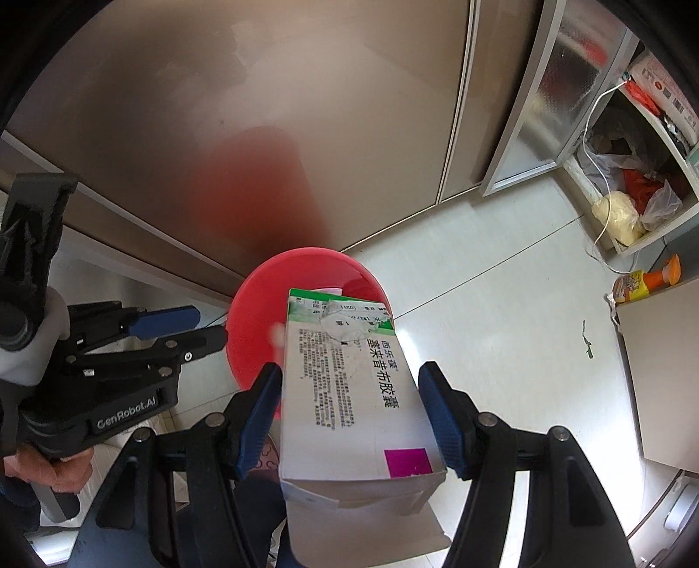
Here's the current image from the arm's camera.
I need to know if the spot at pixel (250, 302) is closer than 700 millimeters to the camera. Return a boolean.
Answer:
true
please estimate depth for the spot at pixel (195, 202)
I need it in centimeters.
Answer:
roughly 23.1 centimeters
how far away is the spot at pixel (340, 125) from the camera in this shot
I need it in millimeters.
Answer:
roughly 232 millimeters
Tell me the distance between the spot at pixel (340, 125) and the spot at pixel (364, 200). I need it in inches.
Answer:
roughly 6.3 inches
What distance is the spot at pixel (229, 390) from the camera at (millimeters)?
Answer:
roughly 558 millimeters
